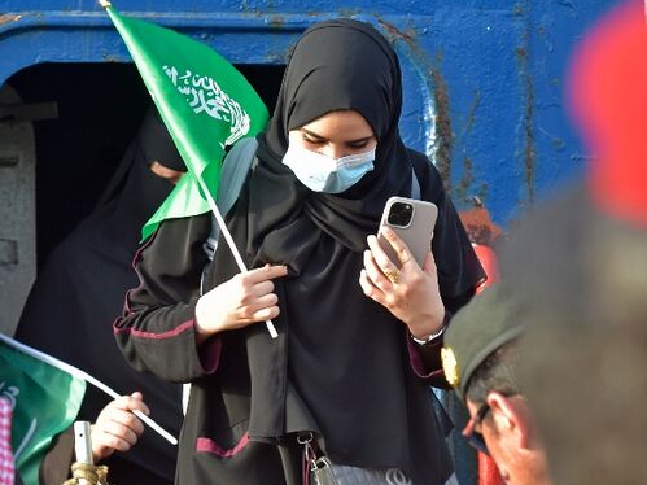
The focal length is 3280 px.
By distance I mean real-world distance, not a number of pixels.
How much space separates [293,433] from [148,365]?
0.51m

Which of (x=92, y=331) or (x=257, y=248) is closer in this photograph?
(x=257, y=248)

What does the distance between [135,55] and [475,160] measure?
1394mm

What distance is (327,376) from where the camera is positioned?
7491 millimetres

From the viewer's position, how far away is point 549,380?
2208mm

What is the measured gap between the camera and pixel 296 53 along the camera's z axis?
786cm

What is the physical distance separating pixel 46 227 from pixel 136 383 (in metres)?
2.76

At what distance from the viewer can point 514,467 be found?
4871 mm

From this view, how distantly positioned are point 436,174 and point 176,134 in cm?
65

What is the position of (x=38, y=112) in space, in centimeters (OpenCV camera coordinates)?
(-96, -44, 1107)

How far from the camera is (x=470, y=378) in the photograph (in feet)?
16.7

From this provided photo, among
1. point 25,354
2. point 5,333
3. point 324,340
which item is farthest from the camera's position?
point 5,333

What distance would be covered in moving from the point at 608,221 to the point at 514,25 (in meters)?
7.50

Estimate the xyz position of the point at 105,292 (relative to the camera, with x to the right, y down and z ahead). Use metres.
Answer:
(-0.65, 0.15, 9.73)

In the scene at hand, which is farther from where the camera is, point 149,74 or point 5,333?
point 5,333

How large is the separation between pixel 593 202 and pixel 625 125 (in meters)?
0.14

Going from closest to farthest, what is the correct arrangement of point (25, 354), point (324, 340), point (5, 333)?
point (324, 340), point (25, 354), point (5, 333)

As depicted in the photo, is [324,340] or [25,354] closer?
[324,340]

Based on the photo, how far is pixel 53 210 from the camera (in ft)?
39.8

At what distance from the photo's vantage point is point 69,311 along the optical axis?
32.0 ft

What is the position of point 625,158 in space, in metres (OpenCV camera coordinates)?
(0.19, -0.05, 2.03)

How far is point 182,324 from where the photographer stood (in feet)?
24.8

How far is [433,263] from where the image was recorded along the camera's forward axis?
25.0ft
